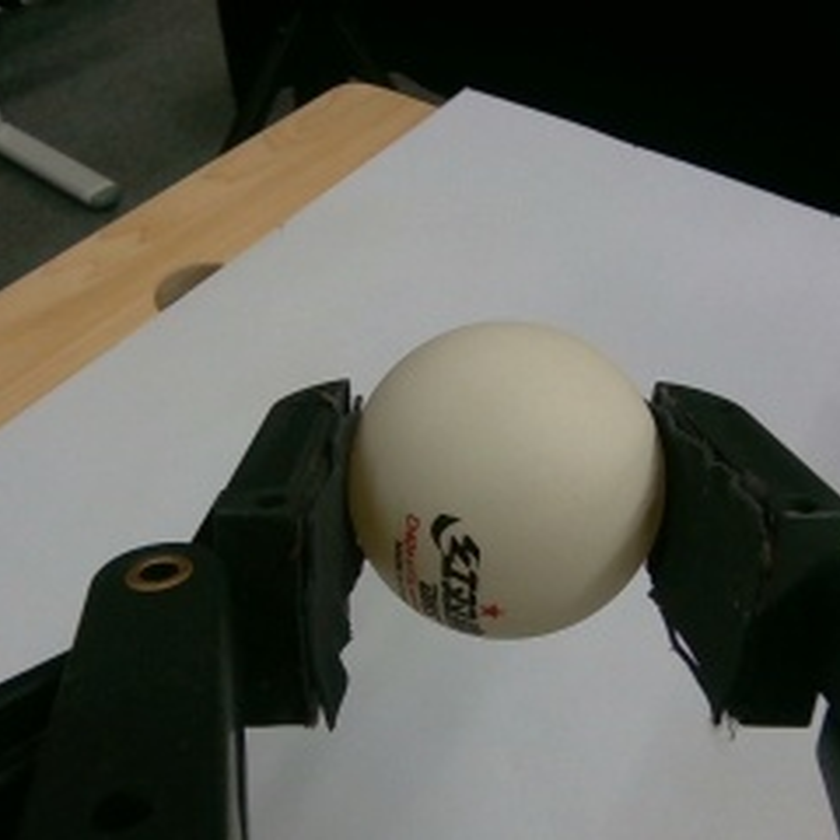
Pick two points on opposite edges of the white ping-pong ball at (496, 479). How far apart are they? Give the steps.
Actual size ≈ 3.5 cm
Endpoints: (351, 479), (659, 479)
Size in pixels = 659 - 351 = 308 px
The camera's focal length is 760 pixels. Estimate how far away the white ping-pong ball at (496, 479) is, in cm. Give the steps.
Distance = focal length × actual size / size in pixels = 760 × 3.5 / 308 = 8.6 cm
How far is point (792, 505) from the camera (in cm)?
7.2
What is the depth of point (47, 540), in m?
0.277
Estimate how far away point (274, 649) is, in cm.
7.7
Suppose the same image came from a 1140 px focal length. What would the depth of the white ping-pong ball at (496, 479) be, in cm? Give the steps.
Distance = focal length × actual size / size in pixels = 1140 × 3.5 / 308 = 13.0 cm
